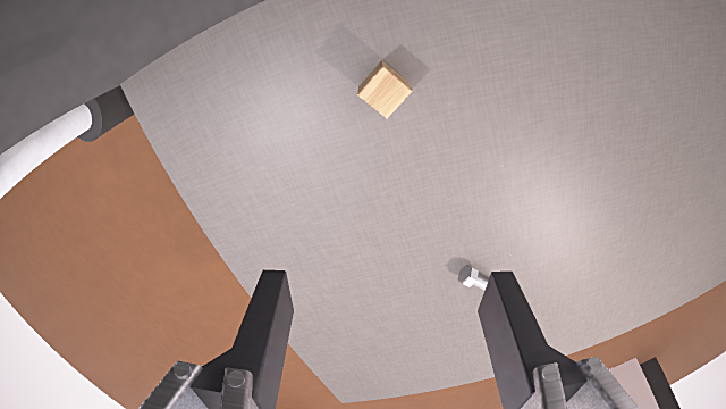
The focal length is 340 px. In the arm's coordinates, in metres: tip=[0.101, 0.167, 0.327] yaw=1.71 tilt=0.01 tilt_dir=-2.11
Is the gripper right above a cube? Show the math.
Cube: at (383, 89)
Spot straight below the gripper: (376, 86)
Gap right in the image ≈ 0.008 m
Gap up in the image ≈ -0.003 m
Image right, in the arm's axes = (cos(yaw), sin(yaw)) = (cos(1.71), sin(1.71)) = (-0.139, 0.990)
Image up, in the arm's axes = (-sin(yaw), cos(yaw)) = (-0.990, -0.139)
Move = gap right × image right + gap up × image up = 0.008 × (-0.139, 0.990) + (-0.003) × (-0.990, -0.139) = (0.002, 0.008) m
New position = tip + move = (0.101, 0.167) + (0.002, 0.008) = (0.103, 0.175) m
Distance to move = √(0.002² + 0.008²) = 0.008 m
Lined up (within 0.02 m)? 0.008 < 0.02, so yes
